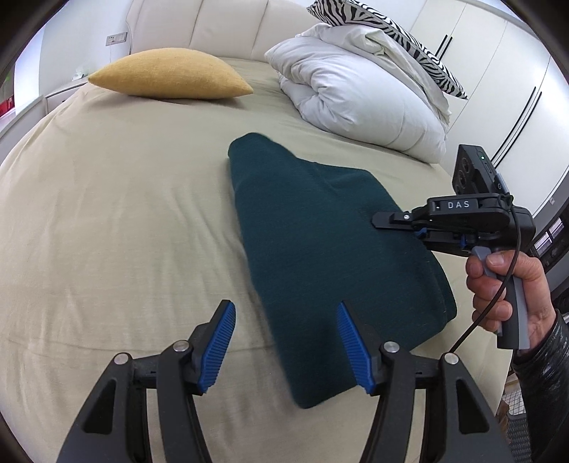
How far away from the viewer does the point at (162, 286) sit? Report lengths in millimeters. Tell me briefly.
159 millimetres from the camera.

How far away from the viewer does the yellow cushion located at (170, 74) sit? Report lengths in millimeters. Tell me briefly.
328 millimetres from the camera.

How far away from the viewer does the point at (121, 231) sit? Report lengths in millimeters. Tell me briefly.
170 millimetres from the camera.

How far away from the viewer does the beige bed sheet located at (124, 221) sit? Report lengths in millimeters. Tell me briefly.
178 millimetres from the camera.

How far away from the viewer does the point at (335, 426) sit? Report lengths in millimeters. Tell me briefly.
129 millimetres from the camera.

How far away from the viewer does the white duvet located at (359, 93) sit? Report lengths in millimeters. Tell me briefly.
404 millimetres from the camera.

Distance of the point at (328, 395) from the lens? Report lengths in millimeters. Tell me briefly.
Its depth is about 132 millimetres.

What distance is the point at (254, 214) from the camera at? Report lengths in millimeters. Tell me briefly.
Somewhere near 212 millimetres.

